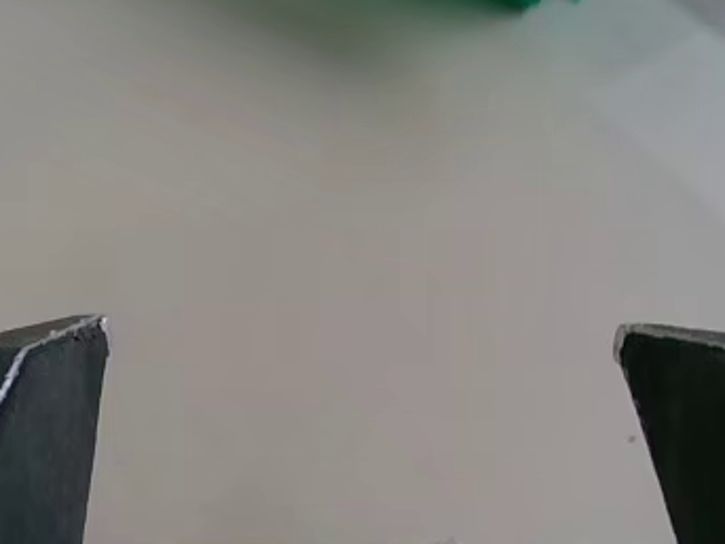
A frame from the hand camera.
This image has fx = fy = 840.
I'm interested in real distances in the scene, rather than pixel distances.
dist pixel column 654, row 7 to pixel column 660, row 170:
72 millimetres
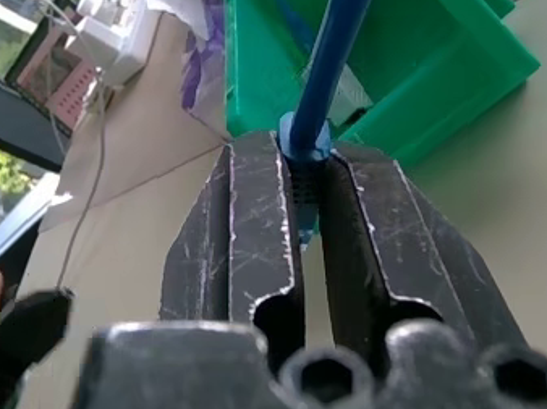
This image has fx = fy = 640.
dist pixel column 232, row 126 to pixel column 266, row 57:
73 millimetres
